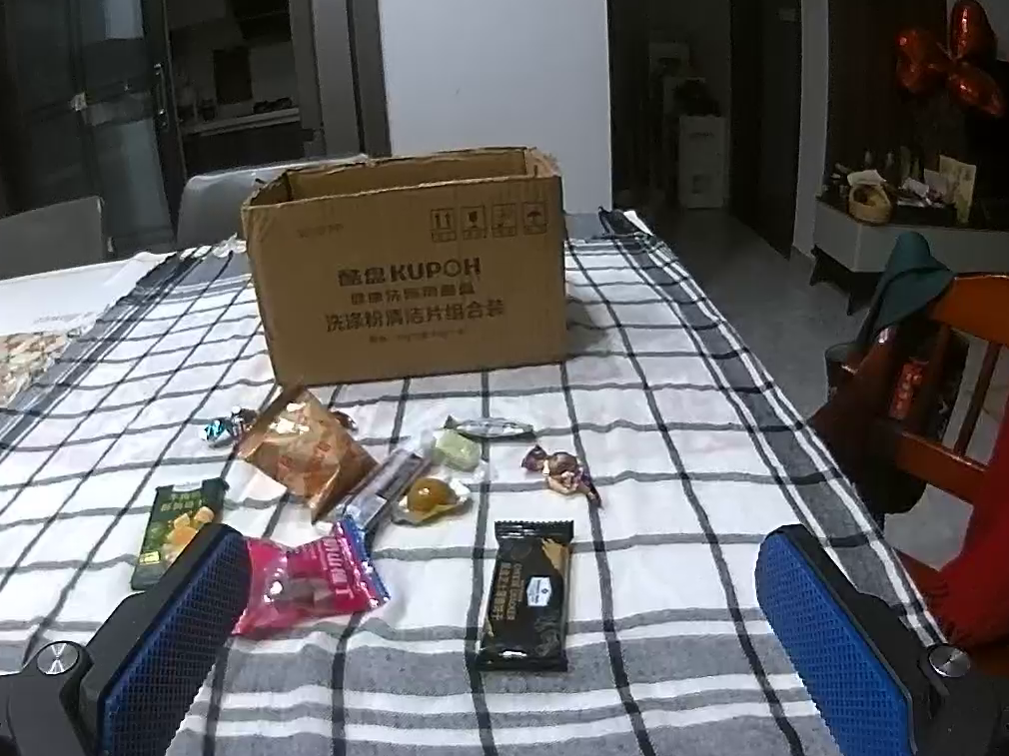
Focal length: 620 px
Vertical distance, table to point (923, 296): 3.3 cm
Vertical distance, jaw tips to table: 14.4 cm
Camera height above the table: 23.4 cm
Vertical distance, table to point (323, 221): 13.4 cm
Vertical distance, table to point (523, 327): 3.5 cm
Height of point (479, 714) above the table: 0.0 cm
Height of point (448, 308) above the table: 5.7 cm
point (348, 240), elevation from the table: 11.8 cm
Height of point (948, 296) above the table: 3.6 cm
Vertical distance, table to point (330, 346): 3.6 cm
